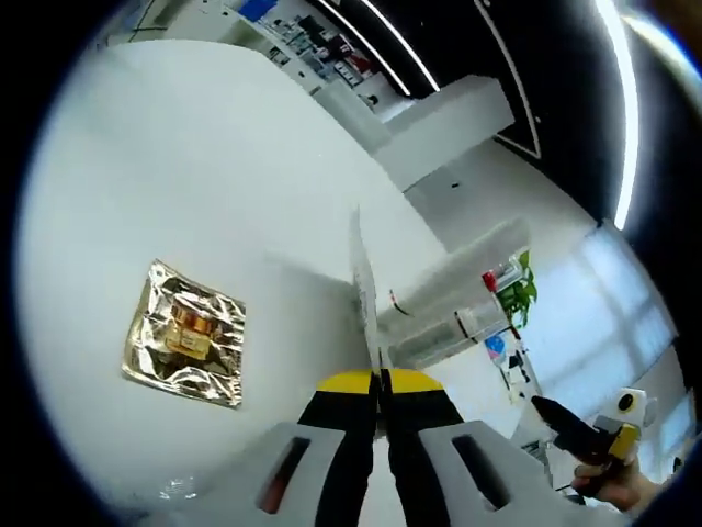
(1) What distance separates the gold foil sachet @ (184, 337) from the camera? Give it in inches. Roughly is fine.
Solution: I'd say 3 in.
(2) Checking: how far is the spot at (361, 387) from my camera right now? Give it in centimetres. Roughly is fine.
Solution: Its depth is about 9 cm.
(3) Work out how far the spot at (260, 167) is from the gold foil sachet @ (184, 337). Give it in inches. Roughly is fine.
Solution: I get 8 in.
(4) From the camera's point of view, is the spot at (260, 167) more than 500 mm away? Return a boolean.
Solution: false
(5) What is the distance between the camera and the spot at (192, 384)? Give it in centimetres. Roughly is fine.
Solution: Roughly 7 cm from the viewpoint.
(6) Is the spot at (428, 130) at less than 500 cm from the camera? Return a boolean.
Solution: true
